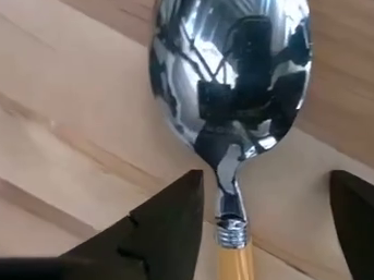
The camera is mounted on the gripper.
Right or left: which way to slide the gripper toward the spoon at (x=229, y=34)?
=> left
